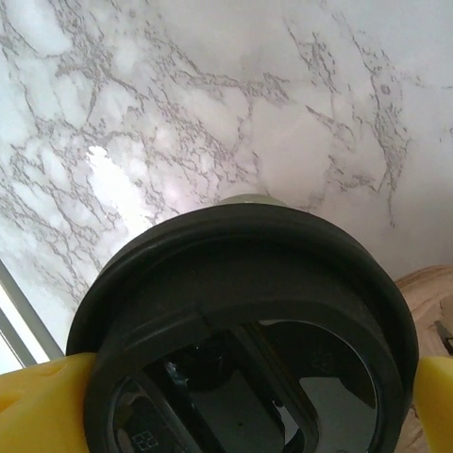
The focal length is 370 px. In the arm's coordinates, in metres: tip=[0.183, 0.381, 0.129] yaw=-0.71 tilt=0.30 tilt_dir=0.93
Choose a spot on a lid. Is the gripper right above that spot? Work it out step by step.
Lid: at (241, 274)
Going straight down, the gripper lands at: (260, 372)
Gap right in the image ~ -0.004 m
Gap up in the image ~ 0.028 m
Image right, in the arm's axes = (cos(yaw), sin(yaw)) = (cos(-0.71), sin(-0.71)) = (0.758, -0.652)
Image up, in the arm's axes = (-sin(yaw), cos(yaw)) = (0.652, 0.758)
Move = gap right * image right + gap up * image up = -0.004 * (0.758, -0.652) + 0.028 * (0.652, 0.758) = (0.015, 0.024) m
New position = tip + move = (0.183, 0.381) + (0.015, 0.024) = (0.198, 0.405) m
Distance to move = sqrt(0.015**2 + 0.024**2) = 0.028 m
Lined up (within 0.02 m)? 0.028 >= 0.02, so no
